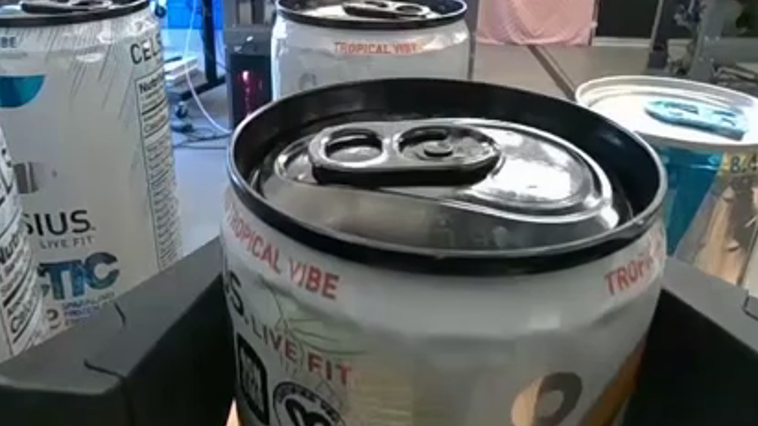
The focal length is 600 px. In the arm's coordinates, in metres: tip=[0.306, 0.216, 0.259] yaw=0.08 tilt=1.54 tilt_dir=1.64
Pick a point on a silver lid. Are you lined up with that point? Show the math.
Silver lid: at (686, 113)
Where the gripper would land if lowered straight down: (411, 258)
Error right in the picture: about 0.075 m
Error up in the picture: about 0.051 m
Picture right, in the arm's axes = (cos(yaw), sin(yaw)) = (cos(0.08), sin(0.08)) = (0.997, 0.080)
Picture up, in the arm's axes = (-sin(yaw), cos(yaw)) = (-0.080, 0.997)
Move = error right * picture right + error up * picture up = 0.075 * (0.997, 0.080) + 0.051 * (-0.080, 0.997) = (0.071, 0.057) m
Target = tip + move = (0.306, 0.216) + (0.071, 0.057) = (0.377, 0.273) m
Length of the move = sqrt(0.071^2 + 0.057^2) = 0.091 m
Lined up (within 0.02 m)? 0.091 >= 0.02, so no
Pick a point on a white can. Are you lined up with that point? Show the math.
White can: at (54, 45)
Where the gripper would land if lowered straight down: (411, 258)
Error right in the picture: about -0.087 m
Error up in the picture: about 0.054 m
Picture right, in the arm's axes = (cos(yaw), sin(yaw)) = (cos(0.08), sin(0.08)) = (0.997, 0.080)
Picture up, in the arm's axes = (-sin(yaw), cos(yaw)) = (-0.080, 0.997)
Move = error right * picture right + error up * picture up = -0.087 * (0.997, 0.080) + 0.054 * (-0.080, 0.997) = (-0.091, 0.047) m
Target = tip + move = (0.306, 0.216) + (-0.091, 0.047) = (0.215, 0.263) m
Length of the move = sqrt((-0.091)^2 + 0.047^2) = 0.102 m
Lined up (within 0.02 m)? 0.102 >= 0.02, so no
